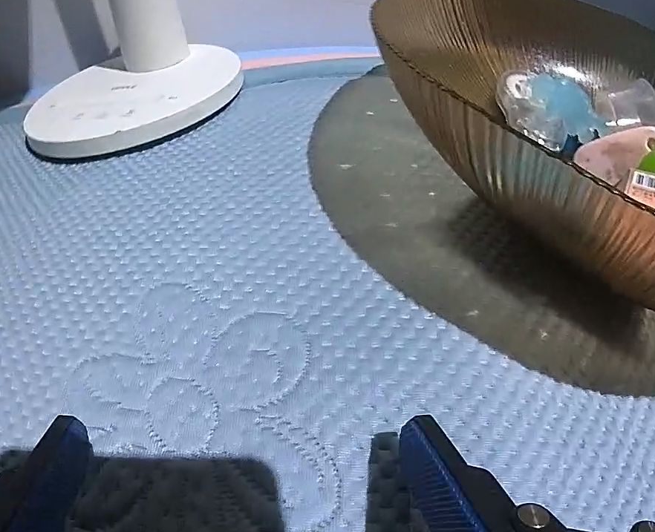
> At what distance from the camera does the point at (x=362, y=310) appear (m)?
0.16 meters
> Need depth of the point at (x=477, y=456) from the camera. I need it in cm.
12 centimeters
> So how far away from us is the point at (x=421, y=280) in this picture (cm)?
17 centimeters
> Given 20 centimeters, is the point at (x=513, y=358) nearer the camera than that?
yes
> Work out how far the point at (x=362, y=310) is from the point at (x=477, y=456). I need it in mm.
64 millimeters
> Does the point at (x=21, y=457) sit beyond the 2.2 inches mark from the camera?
yes
